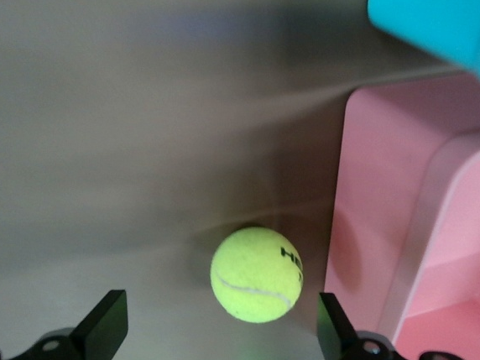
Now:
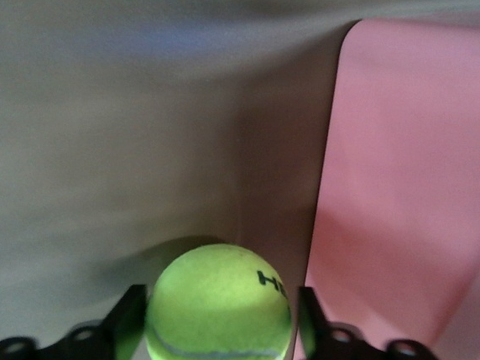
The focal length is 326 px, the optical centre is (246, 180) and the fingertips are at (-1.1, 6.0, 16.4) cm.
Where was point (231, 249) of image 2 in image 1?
[267, 231]
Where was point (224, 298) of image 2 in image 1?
[257, 259]
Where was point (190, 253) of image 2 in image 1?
[241, 231]
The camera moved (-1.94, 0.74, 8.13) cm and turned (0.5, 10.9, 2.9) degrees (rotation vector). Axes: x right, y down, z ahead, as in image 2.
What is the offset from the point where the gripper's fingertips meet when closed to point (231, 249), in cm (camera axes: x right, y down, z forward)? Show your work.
Match in image 1: (267, 231)
Lens distortion: small, but the shift is too small to rely on once the turn is undone
Depth: about 14.4 cm
Right of the camera = (x - centre x) * depth / focal length = (231 - 246) * 14.4 / 326 = -0.7 cm
Down from the camera = (y - centre y) * depth / focal length = (249 - 180) * 14.4 / 326 = 3.0 cm
From the fingertips = (right, down, depth) - fingertips = (-0.7, 3.0, 14.4) - (-1.1, 6.0, 16.4) = (0.4, -3.0, -2.0) cm
Would the fingertips close on that exact spot? no
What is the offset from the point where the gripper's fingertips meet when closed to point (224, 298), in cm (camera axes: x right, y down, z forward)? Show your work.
Match in image 1: (257, 259)
Lens distortion: small
With the camera's turn undone = (257, 259) rotated by (-0.5, -10.9, -2.9) degrees = (199, 264)
Disparity in y = 264 - 298 = -34 px
Pixels from centre = 264 - 180 = 84 px
Depth = (focal length * move down - pixels from centre * move ahead) / disparity = (326 * 0.74 - 84 * 8.13) / (-34) = (241.24 - 682.92) / (-34) = -441.68 / (-34) = 13.0 cm
Right of the camera = (x - centre x) * depth / focal length = (224 - 246) * 13.0 / 326 = -0.9 cm
Down from the camera = (y - centre y) * depth / focal length = (298 - 180) * 13.0 / 326 = 4.7 cm
From the fingertips = (right, down, depth) - fingertips = (-0.9, 4.7, 13.0) - (-1.1, 6.0, 16.4) = (0.2, -1.3, -3.4) cm
Would the fingertips close on that exact spot? maybe
